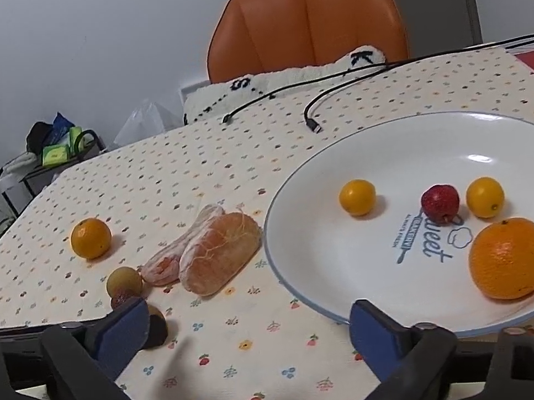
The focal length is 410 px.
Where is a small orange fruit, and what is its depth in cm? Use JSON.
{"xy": [357, 198], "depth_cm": 26.9}
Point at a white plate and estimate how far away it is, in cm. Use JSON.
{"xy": [333, 259], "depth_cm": 25.2}
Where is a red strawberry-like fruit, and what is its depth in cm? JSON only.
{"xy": [440, 201], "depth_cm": 23.3}
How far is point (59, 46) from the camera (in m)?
1.740
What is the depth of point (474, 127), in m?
0.270
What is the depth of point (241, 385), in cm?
20.4
